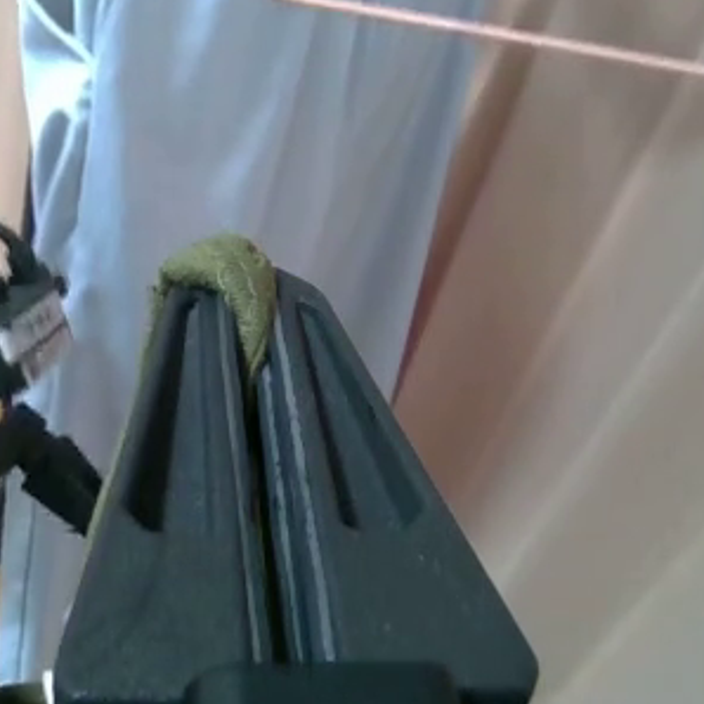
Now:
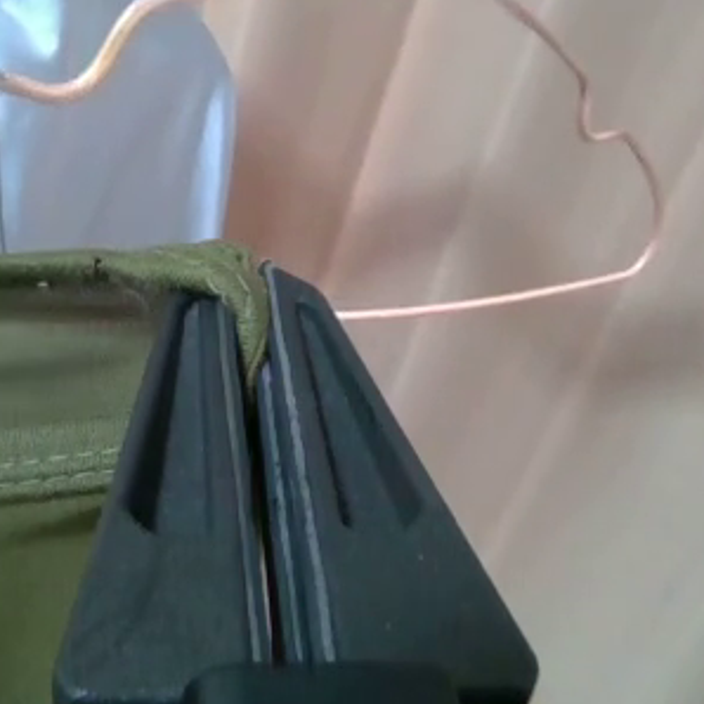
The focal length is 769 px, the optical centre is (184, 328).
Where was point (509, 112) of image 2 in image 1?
out of view
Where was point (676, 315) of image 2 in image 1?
out of view
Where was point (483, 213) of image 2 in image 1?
out of view
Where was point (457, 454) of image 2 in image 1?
out of view
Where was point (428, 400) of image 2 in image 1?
out of view
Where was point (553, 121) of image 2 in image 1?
out of view
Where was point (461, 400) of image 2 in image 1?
out of view
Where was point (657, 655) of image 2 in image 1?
out of view
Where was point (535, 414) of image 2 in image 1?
out of view
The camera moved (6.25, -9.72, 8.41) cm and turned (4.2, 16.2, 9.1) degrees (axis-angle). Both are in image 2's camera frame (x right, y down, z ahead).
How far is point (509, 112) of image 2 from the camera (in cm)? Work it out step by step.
Same point in image 1: out of view, so can't triangulate
Depth by eye ≈ 40.5 cm
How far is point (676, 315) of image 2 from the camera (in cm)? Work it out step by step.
Same point in image 1: out of view, so can't triangulate
Depth by eye ≈ 41.4 cm
